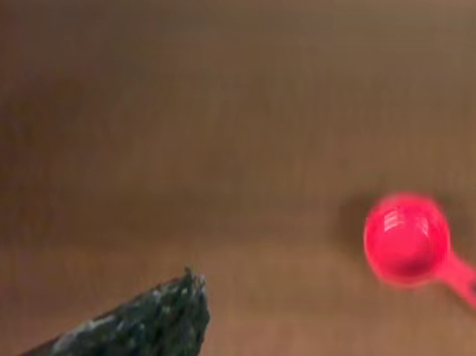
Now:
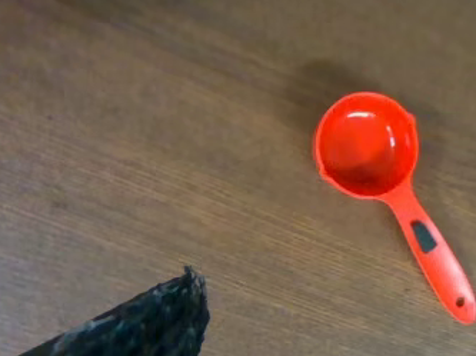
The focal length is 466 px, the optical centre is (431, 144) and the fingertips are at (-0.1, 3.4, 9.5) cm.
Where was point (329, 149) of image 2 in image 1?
[380, 257]
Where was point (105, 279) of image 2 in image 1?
out of view
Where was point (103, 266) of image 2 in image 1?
out of view
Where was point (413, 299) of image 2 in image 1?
out of view
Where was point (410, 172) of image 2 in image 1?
[449, 246]
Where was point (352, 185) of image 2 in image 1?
[408, 277]
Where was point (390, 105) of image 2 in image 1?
[411, 202]
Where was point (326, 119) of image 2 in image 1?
[368, 235]
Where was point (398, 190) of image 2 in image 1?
[446, 265]
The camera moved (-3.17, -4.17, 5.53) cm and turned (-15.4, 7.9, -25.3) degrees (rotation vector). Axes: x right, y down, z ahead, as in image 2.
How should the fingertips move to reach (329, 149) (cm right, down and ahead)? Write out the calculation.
Same point in image 1: (380, 257)
Lens distortion: small
Without the rotation = (380, 257) rotated by (15.4, -7.9, 25.3) degrees = (300, 88)
Shift in y = 88 − 149 = -61 px
Pixels from centre = 88 − 144 = -56 px
Depth = (focal length × move down − pixels from centre × move ahead) / shift = (466 × (-4.17) − (-56) × 5.53) / (-61) = (-1943.22 − (-309.68)) / (-61) = -1633.54 / (-61) = 26.8 cm
Right of the camera = (x − centre x) × depth / focal length = (329 − 431) × 26.8 / 466 = -5.9 cm
Down from the camera = (y − centre y) × depth / focal length = (149 − 144) × 26.8 / 466 = 0.3 cm
Offset = (right, down, depth) − fingertips = (-5.9, 0.3, 26.8) − (-0.1, 3.4, 9.5) = (-5.8, -3.1, 17.3) cm
Would closing now pinch that exact spot? no
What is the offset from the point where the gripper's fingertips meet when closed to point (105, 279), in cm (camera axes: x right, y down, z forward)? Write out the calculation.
Same point in image 1: out of view, so can't triangulate
Depth by eye ≈ 22.7 cm
Right of the camera ≈ -16.1 cm
Down from the camera ≈ 6.7 cm
Offset = (right, down, depth) − fingertips = (-16.1, 6.7, 22.7) − (-0.1, 3.4, 9.5) = (-16.0, 3.3, 13.2) cm
Would closing now pinch that exact spot? no
